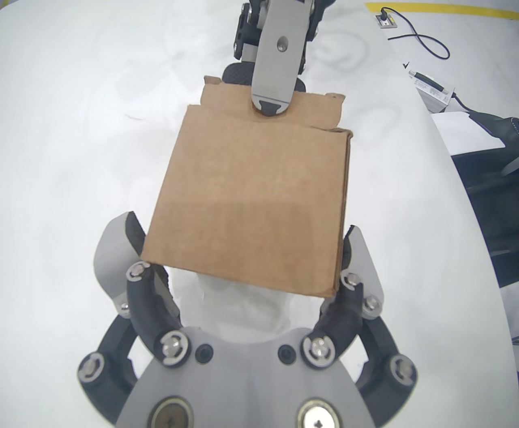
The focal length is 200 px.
Is the breadth of the cardboard at 251,202 smaller than 12cm?
=> Yes
Estimate the camera's range to the cardboard at 251,202. Tell me briefly.
=> Close to 8.6cm.
